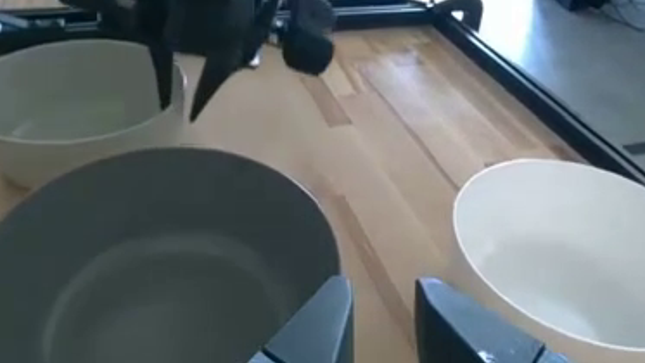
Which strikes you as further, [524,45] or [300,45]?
[524,45]

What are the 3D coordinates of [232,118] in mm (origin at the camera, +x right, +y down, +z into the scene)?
(-80, -57, 519)

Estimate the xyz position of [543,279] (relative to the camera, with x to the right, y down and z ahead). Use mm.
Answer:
(150, 66, 376)

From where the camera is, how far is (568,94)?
2491 millimetres

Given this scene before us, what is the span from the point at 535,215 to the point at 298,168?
187mm

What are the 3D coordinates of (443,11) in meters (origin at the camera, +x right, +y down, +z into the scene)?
(0.155, -0.216, 0.724)

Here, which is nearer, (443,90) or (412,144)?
(412,144)

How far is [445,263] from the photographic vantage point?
15.04 inches

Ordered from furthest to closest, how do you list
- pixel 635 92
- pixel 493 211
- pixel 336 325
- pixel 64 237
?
pixel 635 92, pixel 493 211, pixel 64 237, pixel 336 325

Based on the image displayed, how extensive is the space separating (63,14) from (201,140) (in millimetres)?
274

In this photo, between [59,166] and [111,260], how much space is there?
10.6cm

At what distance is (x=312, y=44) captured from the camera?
40.9 cm

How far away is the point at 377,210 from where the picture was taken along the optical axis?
425 millimetres

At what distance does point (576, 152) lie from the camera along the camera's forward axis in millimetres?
504

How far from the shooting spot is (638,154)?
2.126 meters

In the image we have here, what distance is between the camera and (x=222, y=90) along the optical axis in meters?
0.560

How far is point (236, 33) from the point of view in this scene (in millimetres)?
345

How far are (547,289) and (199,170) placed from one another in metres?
0.236

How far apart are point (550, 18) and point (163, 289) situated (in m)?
3.380

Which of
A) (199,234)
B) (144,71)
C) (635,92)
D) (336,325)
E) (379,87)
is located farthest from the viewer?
(635,92)

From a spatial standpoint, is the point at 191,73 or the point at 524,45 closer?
the point at 191,73

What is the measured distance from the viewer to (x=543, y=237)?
1.290 ft

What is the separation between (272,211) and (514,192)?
174 mm
